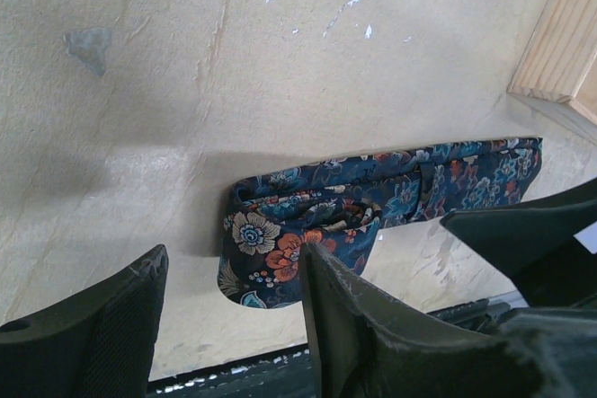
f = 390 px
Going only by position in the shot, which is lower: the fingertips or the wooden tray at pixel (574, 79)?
In the shot, the fingertips appear lower than the wooden tray at pixel (574, 79).

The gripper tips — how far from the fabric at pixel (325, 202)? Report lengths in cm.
The fabric at pixel (325, 202) is 8.5 centimeters away.

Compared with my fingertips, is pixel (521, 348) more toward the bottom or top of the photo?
Pixel (521, 348) is closer to the bottom edge than the fingertips.

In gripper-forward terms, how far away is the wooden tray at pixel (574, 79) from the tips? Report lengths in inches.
The wooden tray at pixel (574, 79): 7.2 inches.

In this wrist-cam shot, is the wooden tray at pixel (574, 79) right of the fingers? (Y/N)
Y

